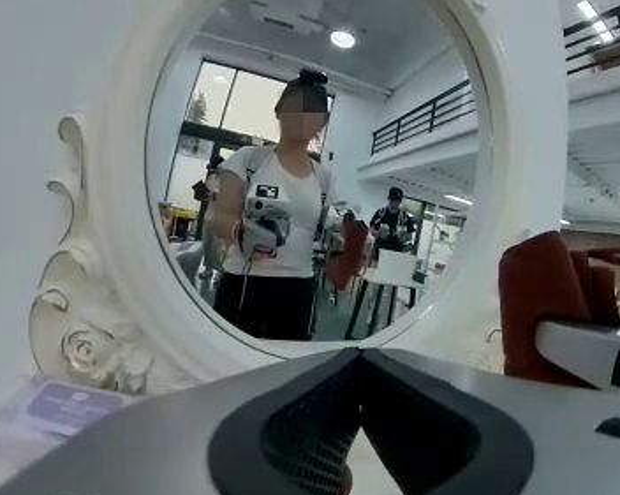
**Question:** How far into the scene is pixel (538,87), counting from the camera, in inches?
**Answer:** About 12.2 in.

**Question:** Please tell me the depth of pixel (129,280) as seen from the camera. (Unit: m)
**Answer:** Close to 0.219 m.

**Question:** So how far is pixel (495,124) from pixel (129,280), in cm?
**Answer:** approx 48.5 cm

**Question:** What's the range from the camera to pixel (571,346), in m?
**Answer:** The depth is 0.094 m.

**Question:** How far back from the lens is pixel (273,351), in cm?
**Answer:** Pixel (273,351) sits about 27.4 cm away.

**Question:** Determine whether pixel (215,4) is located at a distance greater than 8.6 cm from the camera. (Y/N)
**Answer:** Y

